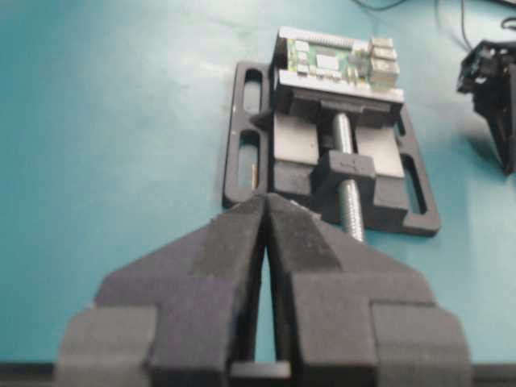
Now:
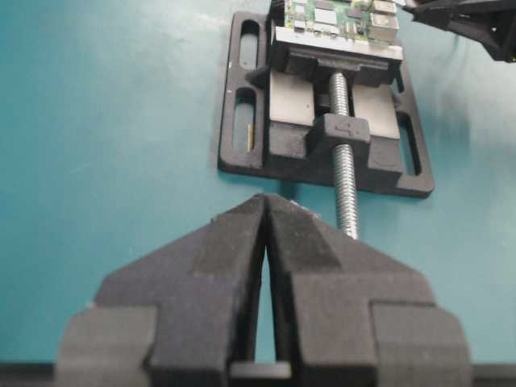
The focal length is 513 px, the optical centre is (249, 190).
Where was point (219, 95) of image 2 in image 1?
[224, 137]
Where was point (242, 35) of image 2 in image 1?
[245, 82]
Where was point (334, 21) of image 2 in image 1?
[336, 66]
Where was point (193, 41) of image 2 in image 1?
[197, 87]
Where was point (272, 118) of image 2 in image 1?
[276, 156]
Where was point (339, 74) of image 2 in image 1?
[342, 115]
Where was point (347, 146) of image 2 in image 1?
[352, 181]
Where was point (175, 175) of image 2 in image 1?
[179, 212]
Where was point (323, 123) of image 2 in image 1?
[328, 159]
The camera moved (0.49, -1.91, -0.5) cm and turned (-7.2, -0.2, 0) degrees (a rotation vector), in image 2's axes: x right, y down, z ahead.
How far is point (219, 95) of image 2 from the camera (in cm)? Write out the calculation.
Match in image 1: (224, 137)
Lens distortion: small
Without the rotation = (224, 137) rotated by (7.2, 0.2, 0) degrees = (225, 71)
Disparity in y = 71 - 95 = -24 px
Pixels from centre = 71 - 190 = -119 px
Depth = (focal length × move down - pixels from centre × move ahead) / disparity = (513 × (-1.91) - (-119) × (-0.5)) / (-24) = (-979.83 - 59.5) / (-24) = -1039.33 / (-24) = 43.3 cm
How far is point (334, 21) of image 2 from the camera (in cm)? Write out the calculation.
Match in image 1: (336, 66)
Lens distortion: small
Without the rotation = (336, 66) rotated by (7.2, 0.2, 0) degrees = (341, -5)
Disparity in y = -5 - 21 = -26 px
Pixels from centre = -5 - 190 = -195 px
Depth = (focal length × move down - pixels from centre × move ahead) / disparity = (513 × (-1.91) - (-195) × (-0.5)) / (-26) = (-979.83 - 97.5) / (-26) = -1077.33 / (-26) = 41.4 cm
